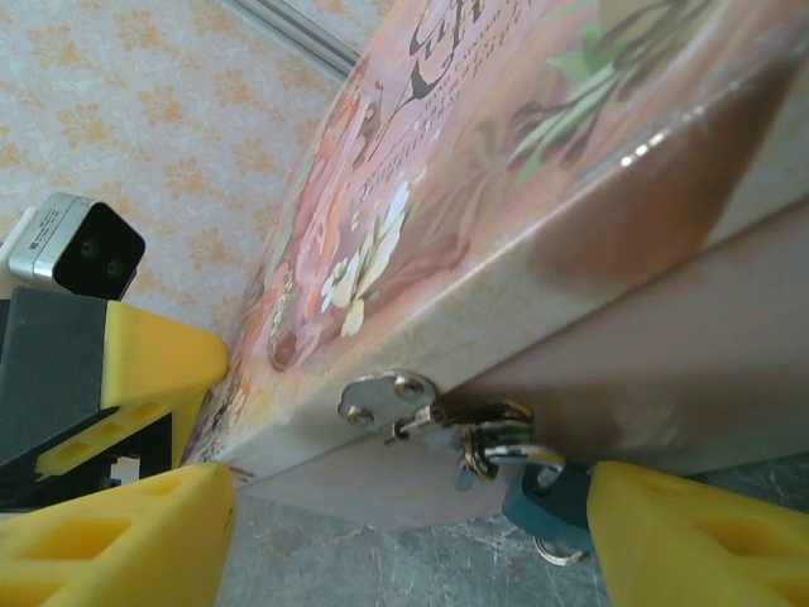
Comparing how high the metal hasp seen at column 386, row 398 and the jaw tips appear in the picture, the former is higher.
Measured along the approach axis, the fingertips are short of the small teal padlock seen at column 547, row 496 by 0.3 inches.
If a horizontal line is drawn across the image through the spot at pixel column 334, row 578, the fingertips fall above it.
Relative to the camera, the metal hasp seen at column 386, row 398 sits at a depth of 3.3 inches.
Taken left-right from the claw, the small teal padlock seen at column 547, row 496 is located 1.1 inches right.
